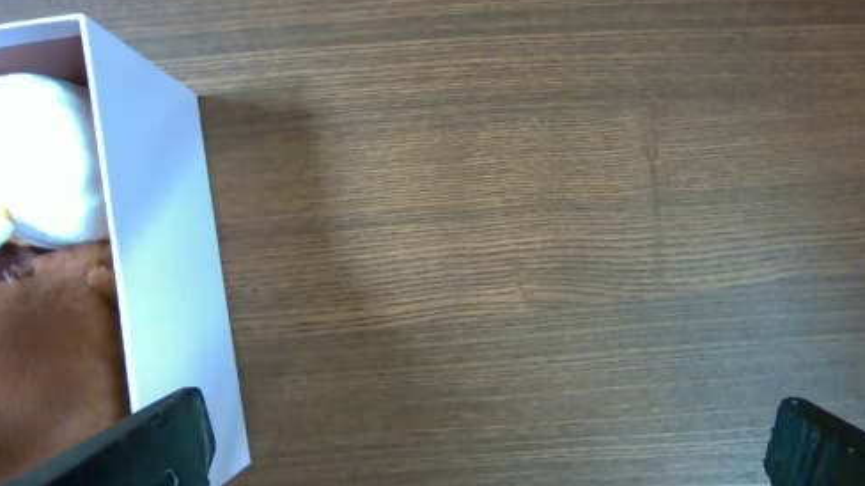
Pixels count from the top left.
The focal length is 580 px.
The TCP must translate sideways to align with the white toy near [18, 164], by 18.6 centimetres to the left.
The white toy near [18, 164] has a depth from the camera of 21.9 centimetres.
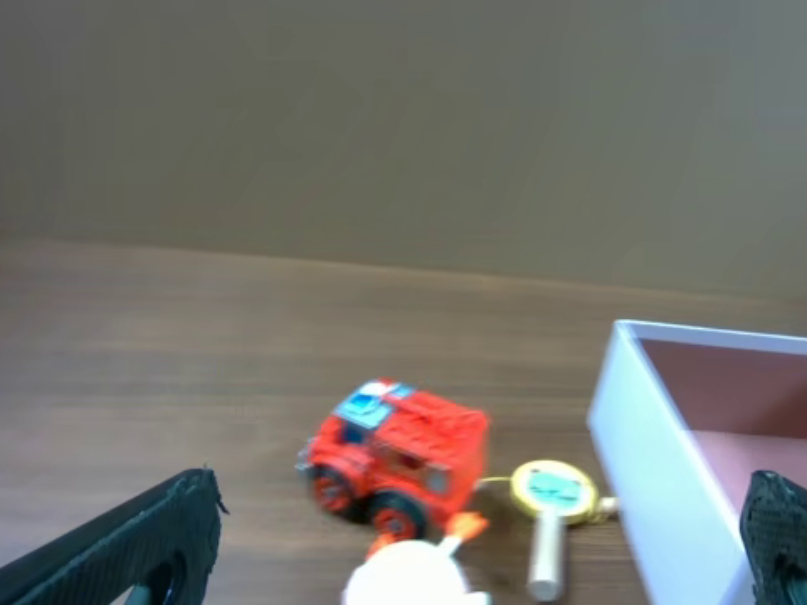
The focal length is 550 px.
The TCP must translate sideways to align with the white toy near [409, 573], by 3.1 centimetres to the left.
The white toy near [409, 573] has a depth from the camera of 23.4 centimetres.
